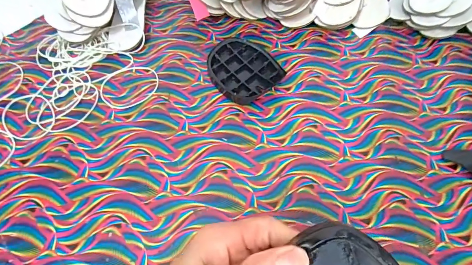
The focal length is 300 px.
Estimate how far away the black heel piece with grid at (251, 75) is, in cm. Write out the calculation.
Opposite edges: (217, 44), (265, 92)
Actual size ≈ 9.6 cm
Apparent size = √((265 − 217)² + (92 − 44)²) = 68 px
Distance from the camera = focal length × actual size ÷ apparent size = 300 × 9.6 ÷ 68 = 42.4 cm
